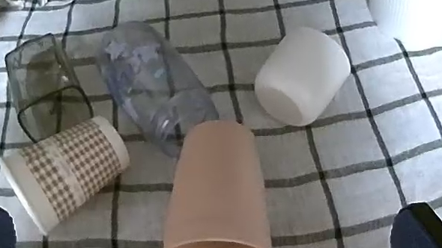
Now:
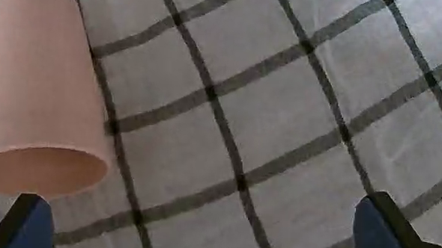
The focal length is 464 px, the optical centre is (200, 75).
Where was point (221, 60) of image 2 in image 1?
[348, 212]
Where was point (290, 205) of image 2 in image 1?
out of view
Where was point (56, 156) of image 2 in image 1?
out of view
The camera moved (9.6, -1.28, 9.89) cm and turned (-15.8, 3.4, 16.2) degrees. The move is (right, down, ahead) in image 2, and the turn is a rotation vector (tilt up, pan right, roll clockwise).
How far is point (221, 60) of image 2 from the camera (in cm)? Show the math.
Same point in image 1: (348, 212)
Lens distortion: too large to triangulate
Estimated depth ~ 26.0 cm
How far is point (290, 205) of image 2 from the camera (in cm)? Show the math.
Same point in image 1: out of view, so can't triangulate
Estimated depth ~ 22.1 cm
